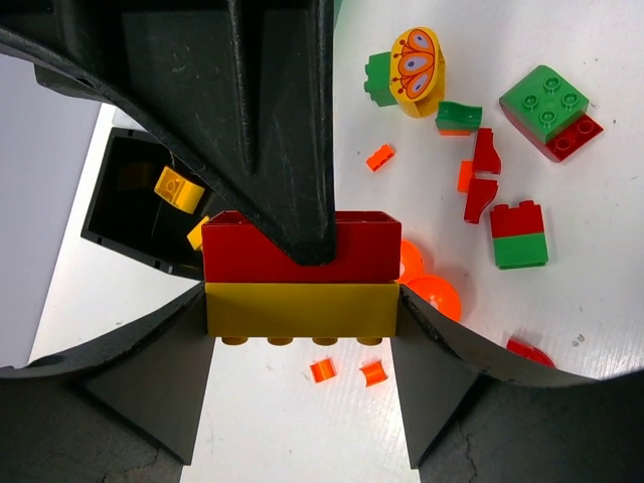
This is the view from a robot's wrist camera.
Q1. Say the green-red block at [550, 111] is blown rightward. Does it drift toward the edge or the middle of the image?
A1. the edge

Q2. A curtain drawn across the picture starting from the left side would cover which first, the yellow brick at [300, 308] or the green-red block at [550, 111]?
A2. the yellow brick

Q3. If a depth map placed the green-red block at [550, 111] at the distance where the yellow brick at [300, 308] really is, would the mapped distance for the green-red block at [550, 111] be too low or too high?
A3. too low

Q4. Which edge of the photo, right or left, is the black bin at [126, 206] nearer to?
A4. left

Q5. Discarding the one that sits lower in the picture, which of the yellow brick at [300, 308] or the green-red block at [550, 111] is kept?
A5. the green-red block

